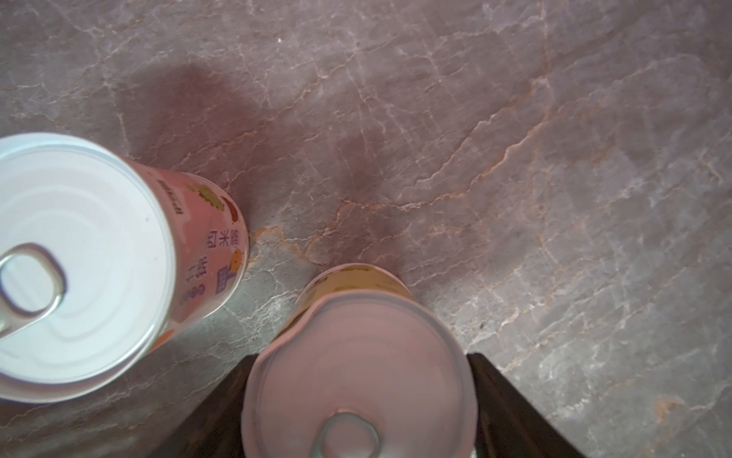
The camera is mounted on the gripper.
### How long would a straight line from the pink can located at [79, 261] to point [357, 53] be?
It comes to 0.149 meters.

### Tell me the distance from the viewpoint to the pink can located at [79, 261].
It's 0.079 meters away.

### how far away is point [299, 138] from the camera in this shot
I'd say 0.144 meters.

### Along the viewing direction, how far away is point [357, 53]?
Roughly 0.147 meters from the viewpoint.

